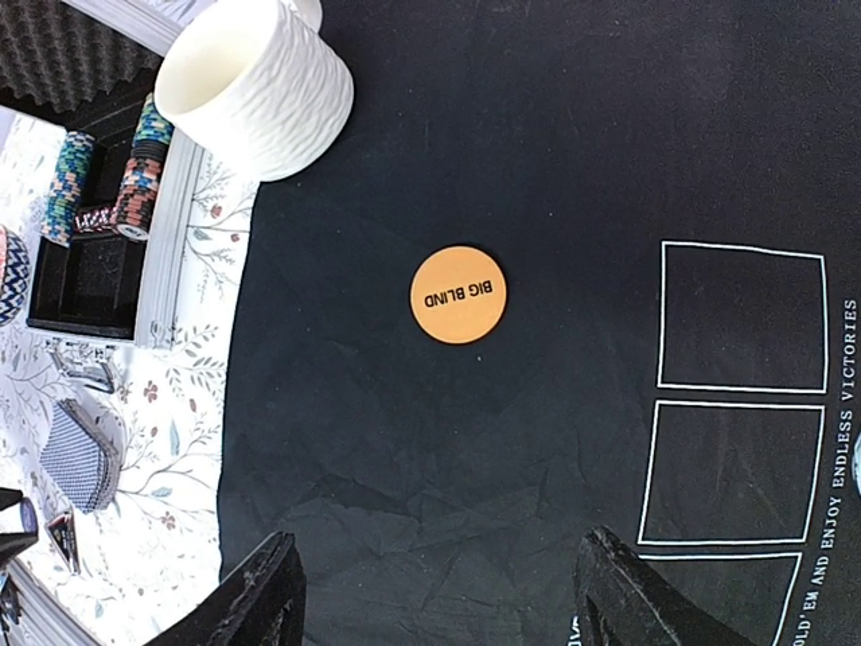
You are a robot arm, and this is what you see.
Q: Relative to my gripper, is the orange disc on the left or the right?
A: Right.
Q: What is the projected distance from the fingertips to the orange disc along the approach direction? In cm, please.
A: 15.0 cm.
